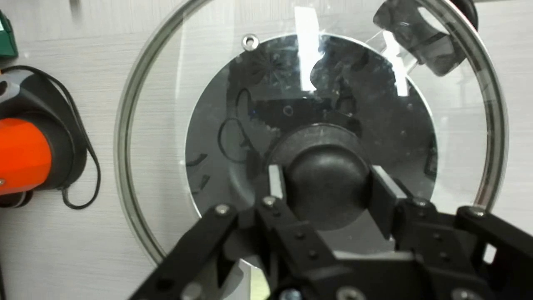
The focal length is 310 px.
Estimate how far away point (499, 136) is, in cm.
20.2
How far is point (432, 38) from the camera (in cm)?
20.3
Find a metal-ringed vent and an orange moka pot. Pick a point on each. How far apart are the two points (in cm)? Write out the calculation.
Metal-ringed vent: at (250, 41), depth: about 21.3 cm
Orange moka pot: at (22, 154), depth: about 39.9 cm
Difference in the image plane: about 31.7 cm
Depth difference = 39.9 - 21.3 = 18.6 cm
Total distance = sqrt(difference in the image plane^2 + depth difference^2) = sqrt(31.7^2 + 18.6^2) = 36.8 cm
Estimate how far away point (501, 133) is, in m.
0.20
